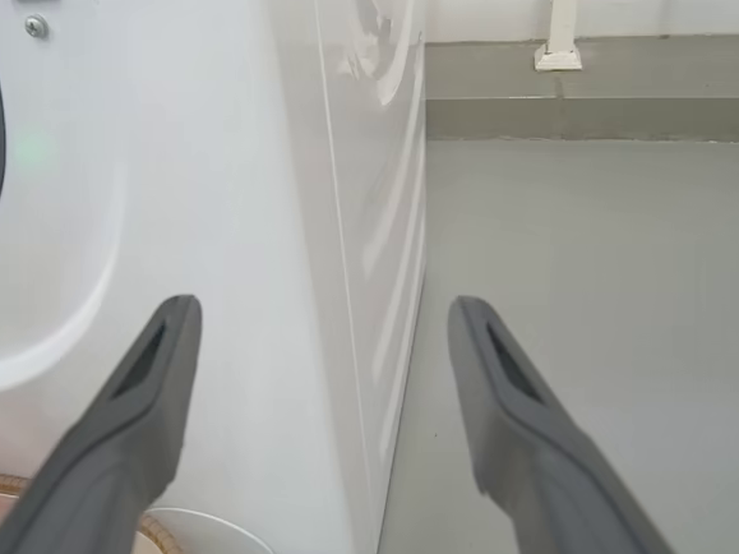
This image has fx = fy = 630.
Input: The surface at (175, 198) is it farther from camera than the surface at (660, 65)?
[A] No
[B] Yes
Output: [A]
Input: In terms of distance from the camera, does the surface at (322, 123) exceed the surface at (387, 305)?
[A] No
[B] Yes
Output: [A]
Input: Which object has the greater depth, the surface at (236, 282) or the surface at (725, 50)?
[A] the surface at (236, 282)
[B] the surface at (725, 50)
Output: [B]
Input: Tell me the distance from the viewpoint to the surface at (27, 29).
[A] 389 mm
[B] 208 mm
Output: [B]
